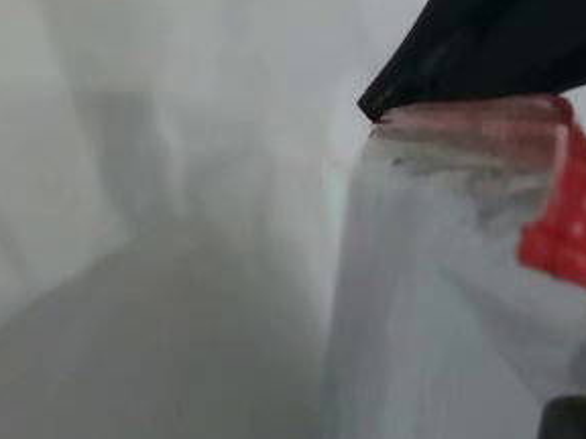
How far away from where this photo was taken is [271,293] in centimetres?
39.0

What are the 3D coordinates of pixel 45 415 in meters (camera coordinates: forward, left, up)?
(0.310, 0.062, -0.050)

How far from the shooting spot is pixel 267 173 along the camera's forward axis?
0.409 m

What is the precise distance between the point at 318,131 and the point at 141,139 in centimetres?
8.6

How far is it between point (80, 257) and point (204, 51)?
10.2cm

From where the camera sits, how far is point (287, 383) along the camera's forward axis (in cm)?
38.1

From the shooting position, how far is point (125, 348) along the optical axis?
0.337 metres

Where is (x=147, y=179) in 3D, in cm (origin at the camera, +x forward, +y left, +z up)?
(36.8, 4.3, 1.2)

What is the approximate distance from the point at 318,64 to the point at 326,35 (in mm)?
17

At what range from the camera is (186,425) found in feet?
1.126

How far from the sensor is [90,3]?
1.242 feet

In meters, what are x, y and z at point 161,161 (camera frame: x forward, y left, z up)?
(0.376, 0.040, 0.018)

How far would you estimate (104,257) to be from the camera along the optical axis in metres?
0.344

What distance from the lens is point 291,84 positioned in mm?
437

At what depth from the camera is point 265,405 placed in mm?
369
